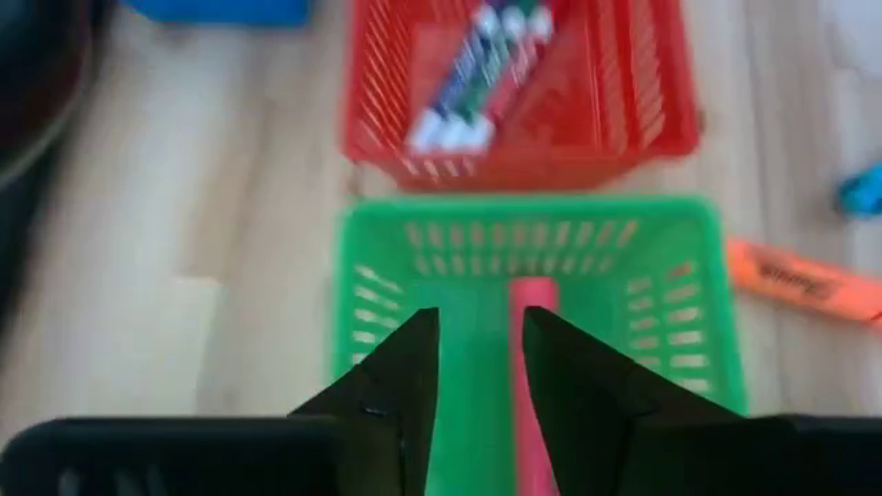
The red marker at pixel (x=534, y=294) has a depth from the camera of 17.0 cm.
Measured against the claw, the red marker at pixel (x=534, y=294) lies right.
